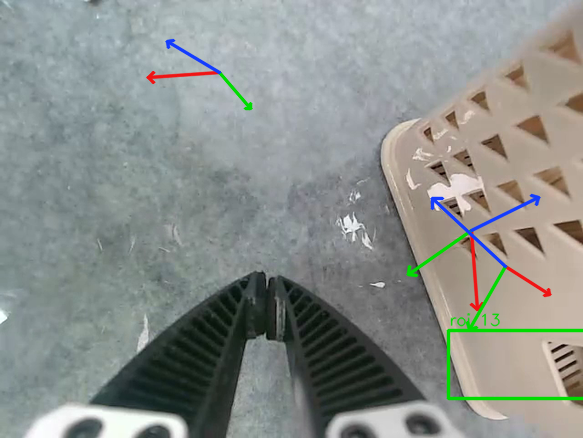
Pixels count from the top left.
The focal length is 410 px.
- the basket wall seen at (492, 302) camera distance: 15.5 centimetres
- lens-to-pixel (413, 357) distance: 18.5 centimetres
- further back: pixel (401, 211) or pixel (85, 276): pixel (401, 211)
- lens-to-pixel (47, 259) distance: 15.3 centimetres
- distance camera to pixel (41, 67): 16.3 centimetres
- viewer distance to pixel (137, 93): 17.2 centimetres
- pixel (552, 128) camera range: 11.0 centimetres
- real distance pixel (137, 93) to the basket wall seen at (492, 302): 16.4 centimetres
